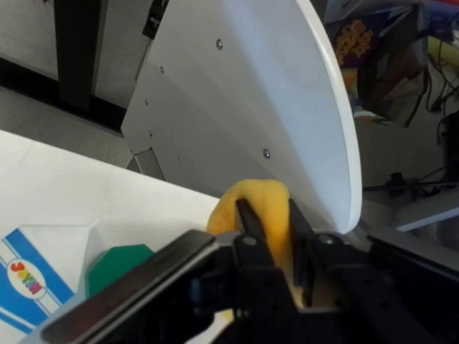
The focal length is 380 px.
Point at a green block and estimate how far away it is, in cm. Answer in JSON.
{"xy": [121, 258], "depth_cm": 18.4}
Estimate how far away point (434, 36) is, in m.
1.54
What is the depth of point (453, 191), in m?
0.74
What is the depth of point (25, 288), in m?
0.16
